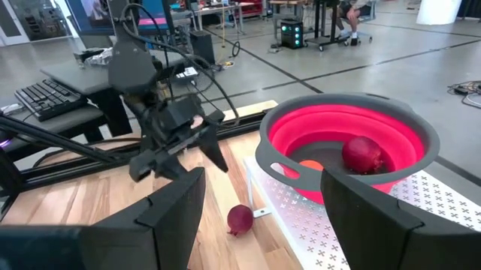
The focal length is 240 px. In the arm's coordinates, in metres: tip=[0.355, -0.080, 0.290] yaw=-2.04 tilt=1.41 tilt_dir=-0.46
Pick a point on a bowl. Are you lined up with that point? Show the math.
Bowl: at (397, 123)
Spot straight below the gripper: below the picture
Gap right in the picture ≈ 0.193 m
Gap up in the picture ≈ 0.205 m
Picture right, in the arm's axes = (cos(yaw), sin(yaw)) = (cos(-2.04), sin(-2.04)) = (-0.452, -0.892)
Picture up, in the arm's axes = (-sin(yaw), cos(yaw)) = (0.892, -0.452)
Move = gap right × picture right + gap up × picture up = 0.193 × (-0.452, -0.892) + 0.205 × (0.892, -0.452) = (0.096, -0.265) m
New position = tip + move = (0.355, -0.080) + (0.096, -0.265) = (0.451, -0.345) m
Length of the move = √(0.096² + (-0.265)²) = 0.282 m
Lined up (within 0.02 m)? 0.282 ≥ 0.02, so no
